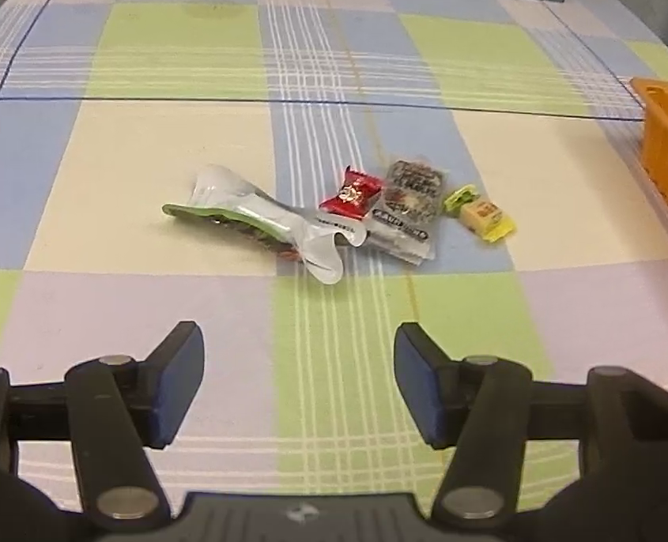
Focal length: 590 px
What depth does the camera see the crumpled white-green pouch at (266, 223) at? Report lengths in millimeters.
324 mm, roughly.
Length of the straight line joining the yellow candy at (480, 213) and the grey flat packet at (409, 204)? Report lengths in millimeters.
They're about 53 mm apart.
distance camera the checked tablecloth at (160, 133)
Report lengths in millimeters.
The checked tablecloth at (160, 133) sits about 399 mm away.
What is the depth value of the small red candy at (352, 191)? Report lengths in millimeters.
I'd estimate 359 mm.
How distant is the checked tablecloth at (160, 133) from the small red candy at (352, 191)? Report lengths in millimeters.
Roughly 149 mm in a straight line.
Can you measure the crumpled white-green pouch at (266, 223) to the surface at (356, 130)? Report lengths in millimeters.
143 mm
